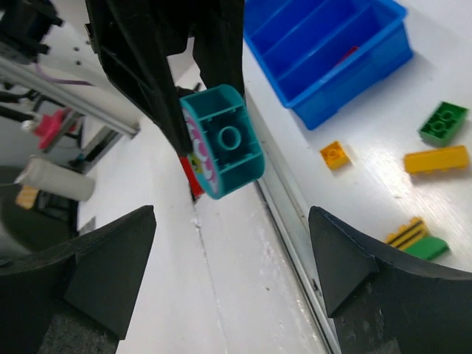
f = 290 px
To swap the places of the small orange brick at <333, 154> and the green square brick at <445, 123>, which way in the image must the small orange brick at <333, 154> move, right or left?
right

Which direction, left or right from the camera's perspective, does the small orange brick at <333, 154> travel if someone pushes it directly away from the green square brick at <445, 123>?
left

